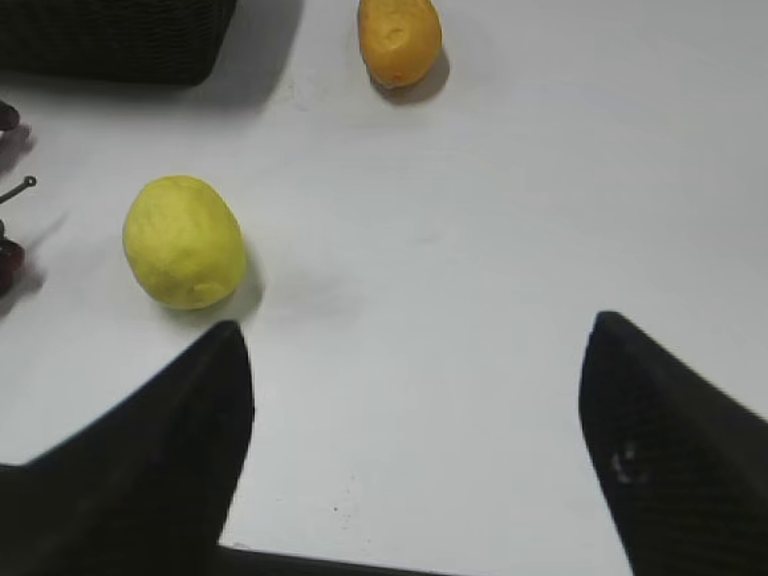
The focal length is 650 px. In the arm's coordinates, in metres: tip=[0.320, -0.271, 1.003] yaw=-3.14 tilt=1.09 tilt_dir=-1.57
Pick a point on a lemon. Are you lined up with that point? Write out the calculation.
Lemon: pixel (182, 242)
Spot straight below the gripper: below the picture
Offset right in the picture ≈ -0.116 m
Offset up in the picture ≈ 0.146 m
Picture right, in the arm's axes = (cos(yaw), sin(yaw)) = (cos(-3.14), sin(-3.14)) = (-1.000, -0.002)
Picture up, in the arm's axes = (-sin(yaw), cos(yaw)) = (0.002, -1.000)
Move = offset right × picture right + offset up × picture up = -0.116 × (-1.000, -0.002) + 0.146 × (0.002, -1.000) = (0.116, -0.146) m
New position = tip + move = (0.320, -0.271) + (0.116, -0.146) = (0.436, -0.417) m
Length of the move = √(0.116² + (-0.146)²) = 0.186 m
Lined up (within 0.02 m)? 0.186 ≥ 0.02, so no
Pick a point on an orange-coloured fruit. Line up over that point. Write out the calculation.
Orange-coloured fruit: pixel (398, 27)
Spot straight below the gripper: below the picture
Offset right in the picture ≈ -0.009 m
Offset up in the picture ≈ 0.338 m
Picture right, in the arm's axes = (cos(yaw), sin(yaw)) = (cos(-3.14), sin(-3.14)) = (-1.000, -0.002)
Picture up, in the arm's axes = (-sin(yaw), cos(yaw)) = (0.002, -1.000)
Move = offset right × picture right + offset up × picture up = -0.009 × (-1.000, -0.002) + 0.338 × (0.002, -1.000) = (0.010, -0.338) m
New position = tip + move = (0.320, -0.271) + (0.010, -0.338) = (0.330, -0.609) m
Length of the move = √(0.010² + (-0.338)²) = 0.338 m
Lined up before the move (within 0.02 m)? 0.338 ≥ 0.02, so no
